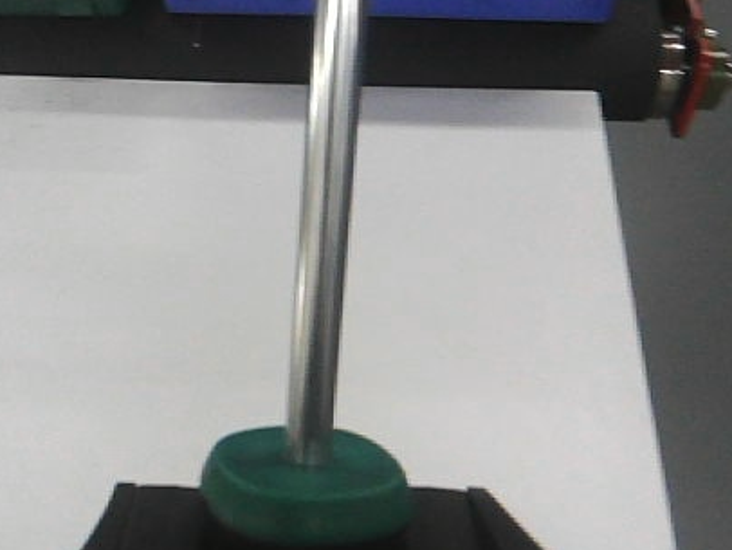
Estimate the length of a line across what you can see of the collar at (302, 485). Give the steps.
Actual size ≈ 2.3 cm
Endpoints: (201, 485), (408, 485)
Size in pixels = 408 − 201 = 207 px
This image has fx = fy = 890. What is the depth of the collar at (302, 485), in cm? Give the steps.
Depth = focal length × actual size / size in pixels = 890 × 2.3 / 207 = 9.9 cm
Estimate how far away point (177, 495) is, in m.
0.101
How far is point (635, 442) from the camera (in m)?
0.590
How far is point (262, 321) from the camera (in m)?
0.678
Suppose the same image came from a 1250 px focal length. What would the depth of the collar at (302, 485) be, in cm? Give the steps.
Depth = focal length × actual size / size in pixels = 1250 × 2.3 / 207 = 13.9 cm
